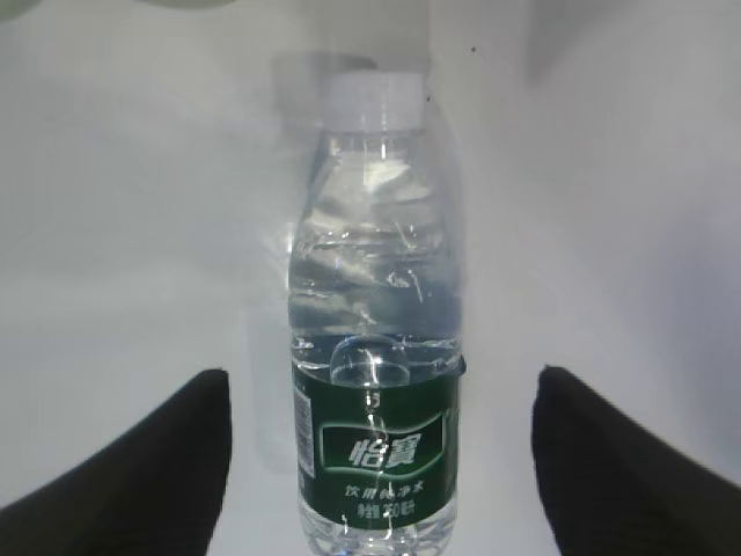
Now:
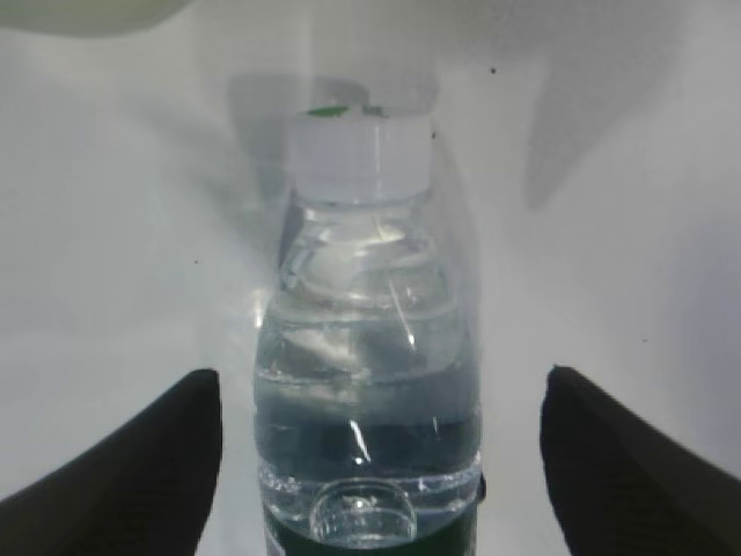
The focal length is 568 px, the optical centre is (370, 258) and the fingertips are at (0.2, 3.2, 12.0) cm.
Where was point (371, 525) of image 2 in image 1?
[375, 372]
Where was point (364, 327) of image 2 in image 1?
[373, 229]
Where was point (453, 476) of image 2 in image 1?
[438, 342]
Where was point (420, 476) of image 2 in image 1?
[413, 339]
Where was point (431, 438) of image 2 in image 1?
[421, 309]
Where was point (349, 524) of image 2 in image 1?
[358, 371]
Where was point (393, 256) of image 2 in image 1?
[395, 178]
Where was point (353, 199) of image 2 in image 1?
[365, 130]
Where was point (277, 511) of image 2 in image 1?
[304, 365]
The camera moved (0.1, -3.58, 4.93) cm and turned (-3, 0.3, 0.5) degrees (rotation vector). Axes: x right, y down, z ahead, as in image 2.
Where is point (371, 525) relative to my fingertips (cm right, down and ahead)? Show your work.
Same point in image 1: (375, 372)
Lens distortion: small
With the camera's turn undone = (375, 372) rotated by (3, -0.3, -0.5) degrees = (373, 341)
Shift in y = 341 - 525 = -184 px
Pixels from centre = 341 - 258 = 83 px
Depth = (focal length · move down - pixels from centre · move ahead) / shift = (568 · (-3.58) - 83 · 4.93) / (-184) = (-2033.44 - 409.19) / (-184) = -2442.63 / (-184) = 13.3 cm
Right of the camera = (x - centre x) · depth / focal length = (371 - 370) · 13.3 / 568 = 0.0 cm
Down from the camera = (y - centre y) · depth / focal length = (525 - 258) · 13.3 / 568 = 6.3 cm
From the fingertips = (right, down, depth) - fingertips = (0.0, 6.3, 13.3) - (0.2, 3.2, 12.0) = (-0.2, 3.1, 1.3) cm
Would closing now pinch that exact spot? no
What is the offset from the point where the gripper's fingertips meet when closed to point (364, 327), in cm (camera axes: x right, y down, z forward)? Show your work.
Same point in image 1: (373, 229)
Lens distortion: small
With the camera's turn undone = (373, 229) rotated by (3, -0.3, -0.5) degrees = (370, 199)
Shift in y = 199 - 327 = -128 px
Pixels from centre = 199 - 258 = -59 px
Depth = (focal length · move down - pixels from centre · move ahead) / shift = (568 · (-3.58) - (-59) · 4.93) / (-128) = (-2033.44 - (-290.87)) / (-128) = -1742.57 / (-128) = 13.6 cm
Right of the camera = (x - centre x) · depth / focal length = (364 - 370) · 13.6 / 568 = -0.1 cm
Down from the camera = (y - centre y) · depth / focal length = (327 - 258) · 13.6 / 568 = 1.7 cm
From the fingertips = (right, down, depth) - fingertips = (-0.1, 1.7, 13.6) - (0.2, 3.2, 12.0) = (-0.3, -1.5, 1.6) cm
Would closing now pinch that exact spot? no
